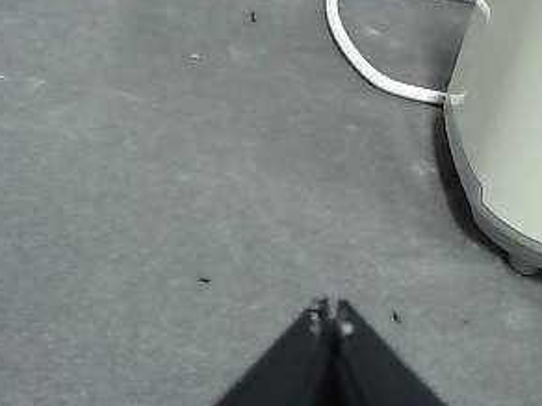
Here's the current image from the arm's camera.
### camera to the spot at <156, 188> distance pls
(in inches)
14.0

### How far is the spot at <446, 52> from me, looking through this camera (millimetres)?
517

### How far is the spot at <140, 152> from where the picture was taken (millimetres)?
374

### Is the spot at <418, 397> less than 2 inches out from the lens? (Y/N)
N

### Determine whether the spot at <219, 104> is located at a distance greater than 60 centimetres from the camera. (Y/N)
N

